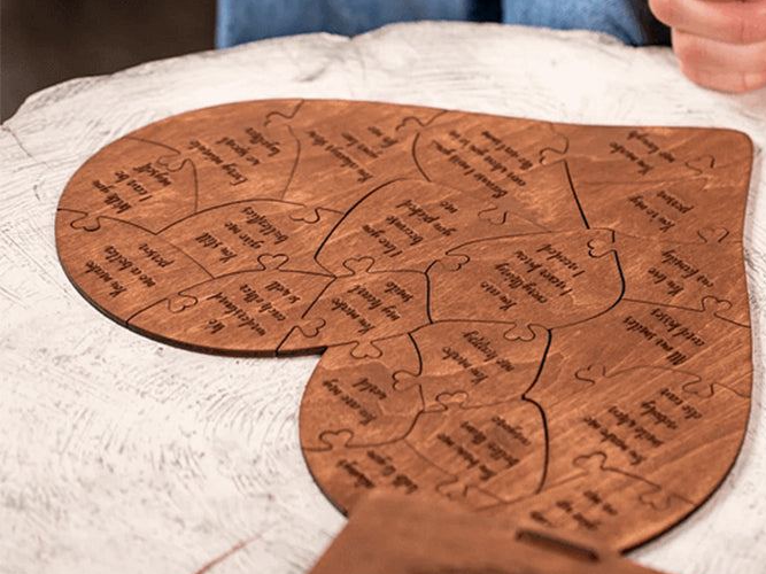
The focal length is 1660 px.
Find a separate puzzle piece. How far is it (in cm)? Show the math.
Position in the image: (415, 226)
Edge pixels: (323, 245), (539, 226)
Apparent span = sqrt((539 - 323)^2 + (245 - 226)^2) = 217 px
Physical span ≈ 7.3 cm
Distance = focal length * physical span / apparent span = 1660 * 7.3 / 217 = 55.8 cm
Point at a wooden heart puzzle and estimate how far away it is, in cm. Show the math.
Position in the image: (447, 295)
Edge pixels: (68, 192), (745, 375)
Apparent span = sqrt((745 - 68)^2 + (375 - 192)^2) = 701 px
Physical span ≈ 22.9 cm
Distance = focal length * physical span / apparent span = 1660 * 22.9 / 701 = 54.2 cm
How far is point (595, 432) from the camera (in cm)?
49.6
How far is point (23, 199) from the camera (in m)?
0.581
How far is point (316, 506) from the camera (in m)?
0.485
